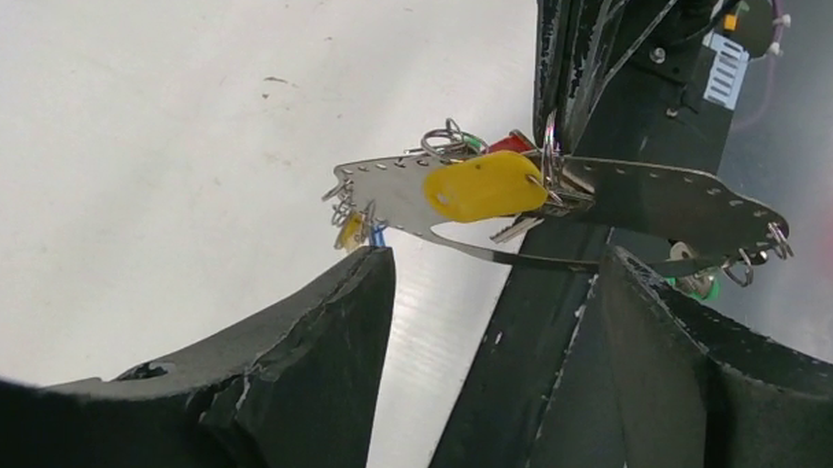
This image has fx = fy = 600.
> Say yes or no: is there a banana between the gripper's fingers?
No
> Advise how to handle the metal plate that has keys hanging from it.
Grip its edge gently, keep it steady
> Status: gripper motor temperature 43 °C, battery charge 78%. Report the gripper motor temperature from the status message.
43 °C
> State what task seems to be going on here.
Handling a metal holder of keys
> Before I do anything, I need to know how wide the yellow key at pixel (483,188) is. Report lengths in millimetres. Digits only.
20
